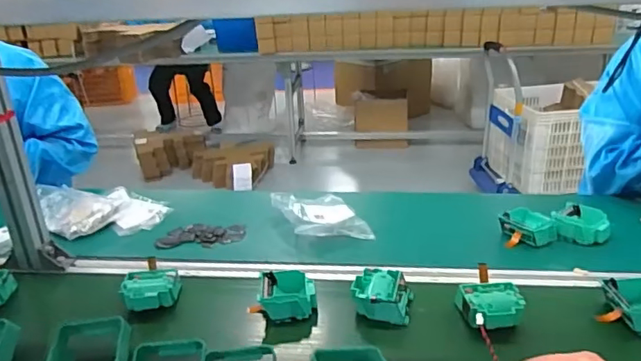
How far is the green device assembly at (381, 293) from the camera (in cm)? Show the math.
Endpoints: (352, 295), (413, 295)
Real size ≈ 8.7 cm
Apparent size = 413 − 352 = 61 px
Focal length ≈ 530 px
Distance from the camera = focal length × real size ÷ apparent size = 530 × 8.7 ÷ 61 = 75.6 cm
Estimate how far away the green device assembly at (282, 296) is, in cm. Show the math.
Endpoints: (248, 307), (317, 307)
Real size ≈ 9.8 cm
Apparent size = 317 − 248 = 69 px
Distance from the camera = focal length × real size ÷ apparent size = 530 × 9.8 ÷ 69 = 75.3 cm
